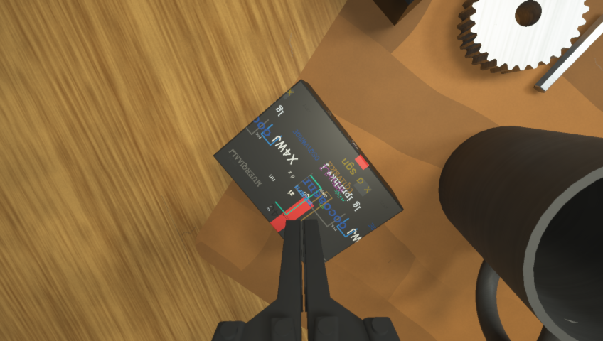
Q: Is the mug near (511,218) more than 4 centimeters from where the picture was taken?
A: Yes.
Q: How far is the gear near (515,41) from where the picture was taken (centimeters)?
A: About 14.7 centimeters.
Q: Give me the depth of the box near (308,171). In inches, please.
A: About 6.1 inches.
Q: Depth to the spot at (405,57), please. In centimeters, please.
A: About 17.1 centimeters.
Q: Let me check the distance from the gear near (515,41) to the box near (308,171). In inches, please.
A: About 4.6 inches.
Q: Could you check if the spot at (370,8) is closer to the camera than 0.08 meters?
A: No.
